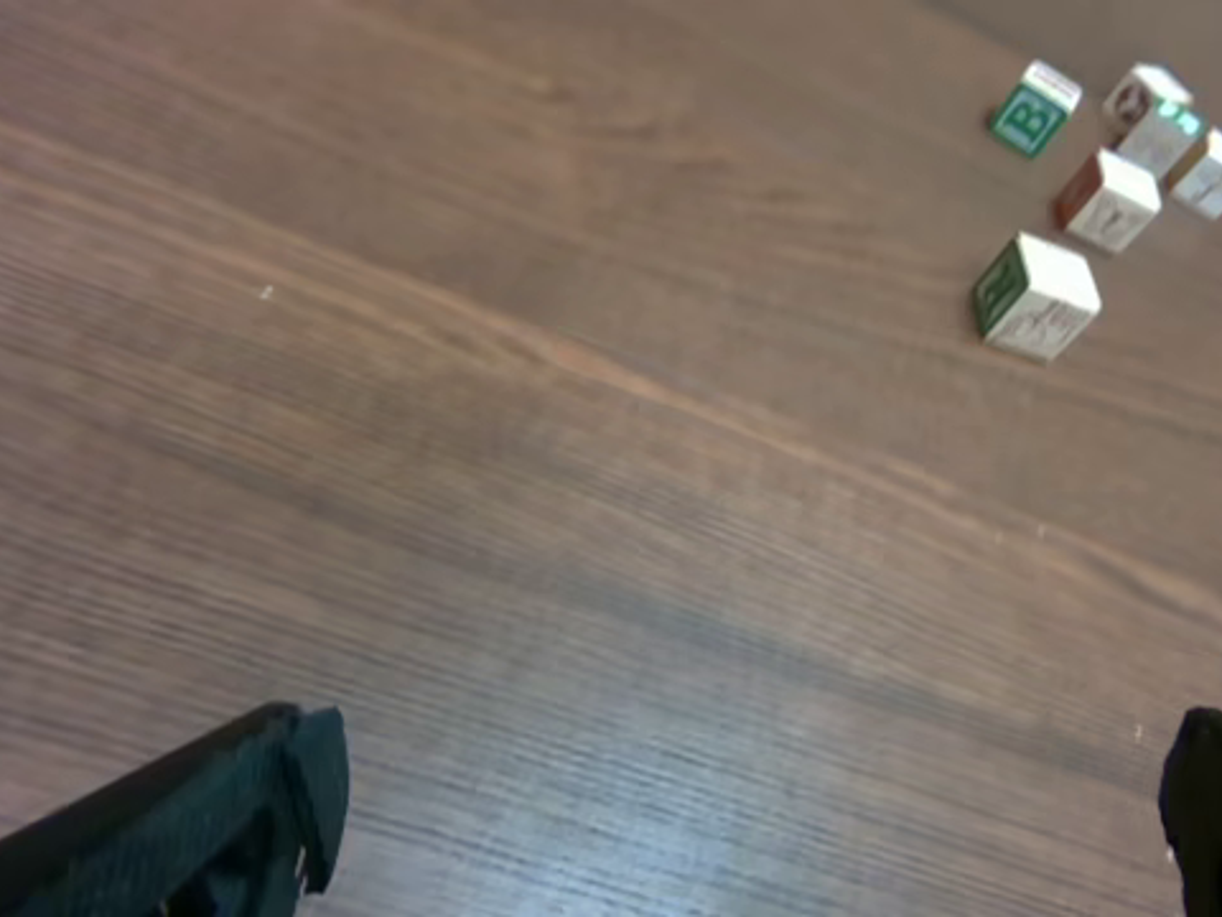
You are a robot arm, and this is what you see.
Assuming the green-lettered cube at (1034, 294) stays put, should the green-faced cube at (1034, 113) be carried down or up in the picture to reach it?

down

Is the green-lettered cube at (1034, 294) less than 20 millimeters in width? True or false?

false

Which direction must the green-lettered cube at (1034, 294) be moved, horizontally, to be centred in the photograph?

left

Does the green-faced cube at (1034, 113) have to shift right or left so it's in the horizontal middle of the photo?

left

